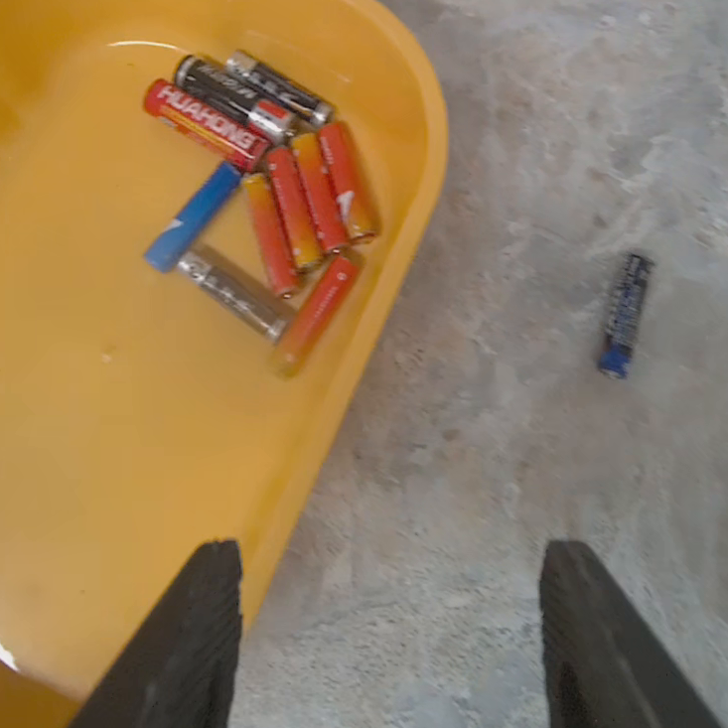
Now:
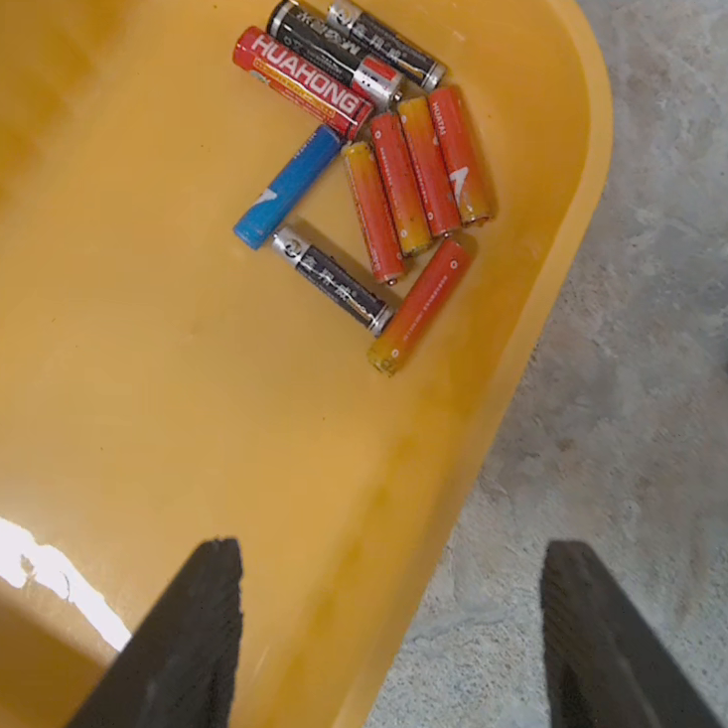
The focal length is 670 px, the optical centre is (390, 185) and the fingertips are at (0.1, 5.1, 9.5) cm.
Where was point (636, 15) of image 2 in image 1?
[501, 56]
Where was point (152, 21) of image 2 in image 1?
[71, 78]
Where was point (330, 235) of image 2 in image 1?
[231, 256]
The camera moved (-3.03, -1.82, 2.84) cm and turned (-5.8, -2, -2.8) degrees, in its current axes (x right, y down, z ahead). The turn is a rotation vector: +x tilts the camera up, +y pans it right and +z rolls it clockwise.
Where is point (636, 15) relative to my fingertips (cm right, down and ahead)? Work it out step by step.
Match in image 1: (501, 56)
Lens distortion: small
Without the rotation = (501, 56) rotated by (5.8, 2, 2.8) degrees = (536, -11)
Shift in x = 536 − 636 = -100 px
Pixels from centre = 536 − 390 = 146 px
Depth = (focal length × move right − pixels from centre × move ahead) / shift = (670 × (-3.03) − 146 × 2.84) / (-100) = (-2030.1 − 414.64) / (-100) = -2444.74 / (-100) = 24.4 cm
Right of the camera ≈ 9.0 cm
Down from the camera ≈ -5.8 cm
From the fingertips = (right, down, depth) − fingertips = (9.0, -5.8, 24.4) − (0.1, 5.1, 9.5) = (8.9, -10.9, 14.9) cm
Would closing now pinch that exact spot? no
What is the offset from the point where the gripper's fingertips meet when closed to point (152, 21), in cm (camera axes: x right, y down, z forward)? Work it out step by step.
Match in image 1: (71, 78)
Lens distortion: small
Without the rotation = (71, 78) rotated by (5.8, 2, 2.8) degrees = (100, -6)
Shift in x = 100 − 152 = -52 px
Pixels from centre = 100 − 390 = -290 px
Depth = (focal length × move right − pixels from centre × move ahead) / shift = (670 × (-3.03) − (-290) × 2.84) / (-52) = (-2030.1 − (-823.6)) / (-52) = -1206.5 / (-52) = 23.2 cm
Right of the camera ≈ -8.3 cm
Down from the camera ≈ -5.3 cm
From the fingertips = (right, down, depth) − fingertips = (-8.3, -5.3, 23.2) − (0.1, 5.1, 9.5) = (-8.4, -10.4, 13.7) cm
Would closing now pinch that exact spot? no
